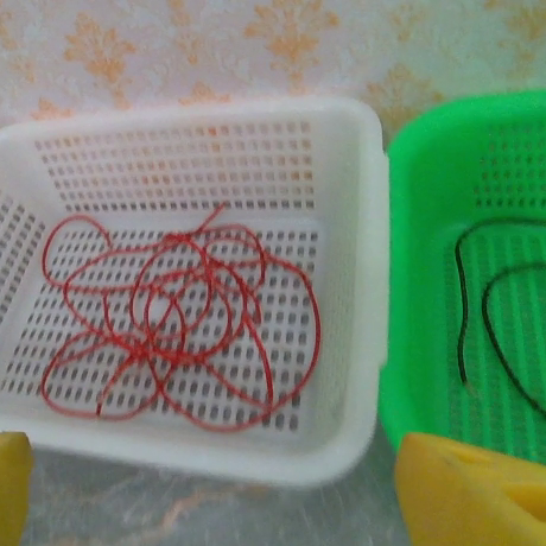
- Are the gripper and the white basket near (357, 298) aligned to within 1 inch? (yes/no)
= No
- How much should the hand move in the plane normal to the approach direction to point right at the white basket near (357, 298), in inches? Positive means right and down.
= 3.0, 1.8
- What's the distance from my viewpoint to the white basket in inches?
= 9.9
